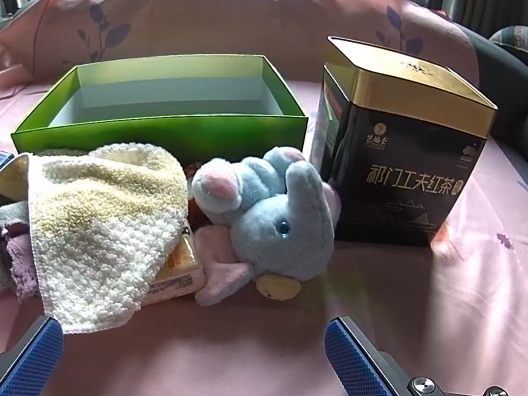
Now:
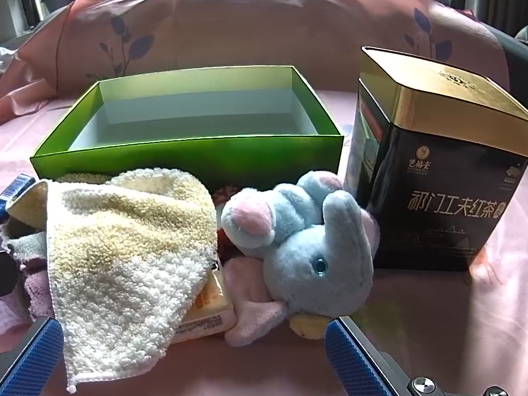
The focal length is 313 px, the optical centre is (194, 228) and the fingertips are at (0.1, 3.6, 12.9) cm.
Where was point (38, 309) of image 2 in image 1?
[19, 268]
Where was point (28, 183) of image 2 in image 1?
[7, 159]
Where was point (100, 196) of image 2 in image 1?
[79, 166]
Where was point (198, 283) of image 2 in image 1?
[170, 243]
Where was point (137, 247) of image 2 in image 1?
[114, 209]
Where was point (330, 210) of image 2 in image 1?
[292, 177]
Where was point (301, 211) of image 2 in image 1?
[266, 181]
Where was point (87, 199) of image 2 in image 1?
[67, 169]
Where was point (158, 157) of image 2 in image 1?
[133, 133]
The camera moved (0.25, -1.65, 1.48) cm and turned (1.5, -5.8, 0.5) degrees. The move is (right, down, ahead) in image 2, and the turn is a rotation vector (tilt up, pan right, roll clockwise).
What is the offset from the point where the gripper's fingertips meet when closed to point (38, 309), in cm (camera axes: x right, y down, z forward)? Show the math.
Same point in image 1: (19, 268)
Lens distortion: too large to triangulate
Depth by eye ≈ 15.4 cm
Right of the camera ≈ -8.7 cm
Down from the camera ≈ 4.5 cm
Offset = (right, down, depth) − fingertips = (-8.7, 4.5, 15.4) − (0.1, 3.6, 12.9) = (-8.8, 0.9, 2.5) cm
Would the fingertips close on that exact spot? no
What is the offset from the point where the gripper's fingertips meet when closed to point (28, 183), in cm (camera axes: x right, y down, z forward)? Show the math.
Same point in image 1: (7, 159)
Lens distortion: too large to triangulate
Depth by eye ≈ 27.1 cm
Right of the camera ≈ -16.2 cm
Down from the camera ≈ -4.3 cm
Offset = (right, down, depth) − fingertips = (-16.2, -4.3, 27.1) − (0.1, 3.6, 12.9) = (-16.3, -7.9, 14.2) cm
Would the fingertips close on that exact spot? no
